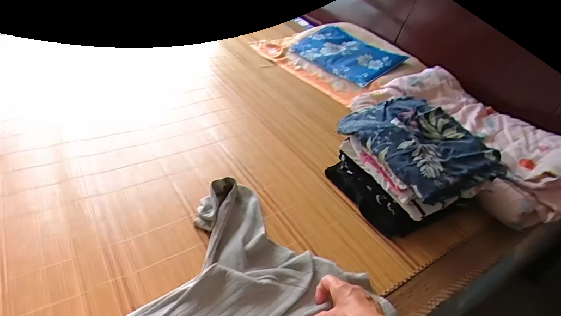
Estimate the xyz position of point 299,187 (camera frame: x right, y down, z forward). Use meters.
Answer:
(0.043, 0.064, 0.758)

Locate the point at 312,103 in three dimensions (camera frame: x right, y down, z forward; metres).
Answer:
(0.098, -0.166, 1.052)

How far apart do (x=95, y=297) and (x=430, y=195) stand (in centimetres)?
55.4

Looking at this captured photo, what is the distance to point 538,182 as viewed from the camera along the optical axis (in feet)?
2.149

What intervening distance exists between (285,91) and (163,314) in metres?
0.764

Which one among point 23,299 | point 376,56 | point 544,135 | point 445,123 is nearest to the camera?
point 23,299

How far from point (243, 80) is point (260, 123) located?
0.835 feet

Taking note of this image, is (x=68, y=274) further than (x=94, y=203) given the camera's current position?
No

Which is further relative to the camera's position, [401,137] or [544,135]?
[544,135]

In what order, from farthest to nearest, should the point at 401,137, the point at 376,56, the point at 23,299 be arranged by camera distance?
the point at 376,56 > the point at 401,137 > the point at 23,299

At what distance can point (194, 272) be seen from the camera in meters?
0.574

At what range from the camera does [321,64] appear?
3.910 ft

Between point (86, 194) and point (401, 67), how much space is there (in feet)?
3.098

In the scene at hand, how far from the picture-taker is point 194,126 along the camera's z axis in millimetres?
928

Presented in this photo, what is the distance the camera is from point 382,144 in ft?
2.090

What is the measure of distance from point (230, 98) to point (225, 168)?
13.03 inches

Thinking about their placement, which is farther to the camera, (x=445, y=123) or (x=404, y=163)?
(x=445, y=123)

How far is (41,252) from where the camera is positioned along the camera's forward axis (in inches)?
22.58

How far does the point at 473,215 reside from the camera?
711 millimetres

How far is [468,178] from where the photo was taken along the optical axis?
0.596 meters

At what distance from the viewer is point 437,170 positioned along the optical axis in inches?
23.48

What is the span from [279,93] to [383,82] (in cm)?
32.0

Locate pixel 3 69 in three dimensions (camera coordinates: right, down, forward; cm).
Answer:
(-92.2, -29.5, 114.3)
